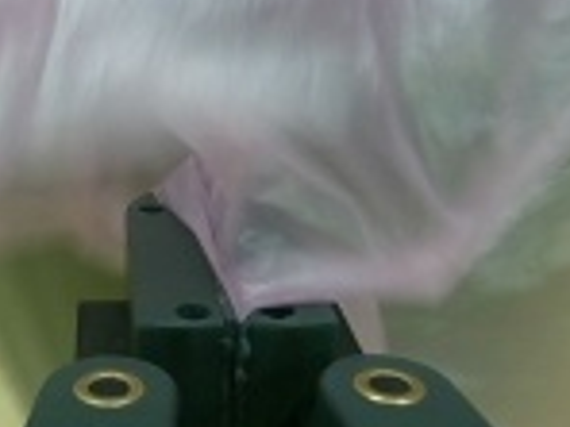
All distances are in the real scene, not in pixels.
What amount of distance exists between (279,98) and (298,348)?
3.2 cm

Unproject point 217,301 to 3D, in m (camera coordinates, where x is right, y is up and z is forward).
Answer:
(-0.007, -0.009, 0.089)

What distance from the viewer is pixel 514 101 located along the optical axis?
0.366ft

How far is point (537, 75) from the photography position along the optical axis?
0.377 ft

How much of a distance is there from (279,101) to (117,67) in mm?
20

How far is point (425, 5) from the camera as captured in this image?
115mm

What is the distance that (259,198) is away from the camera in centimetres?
9.8

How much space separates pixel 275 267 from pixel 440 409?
2.6 cm

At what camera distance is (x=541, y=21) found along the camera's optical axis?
0.119 m

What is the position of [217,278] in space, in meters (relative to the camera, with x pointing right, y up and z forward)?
(-0.008, -0.007, 0.093)

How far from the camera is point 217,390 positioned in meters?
0.084

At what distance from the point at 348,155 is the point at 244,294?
0.075 ft

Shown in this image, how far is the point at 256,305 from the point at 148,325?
0.042ft

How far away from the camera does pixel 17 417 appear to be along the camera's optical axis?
0.987 ft

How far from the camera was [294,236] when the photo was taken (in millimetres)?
99

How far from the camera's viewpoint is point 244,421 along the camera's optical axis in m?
0.085

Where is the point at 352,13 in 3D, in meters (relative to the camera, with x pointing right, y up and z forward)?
(0.008, 0.026, 0.112)
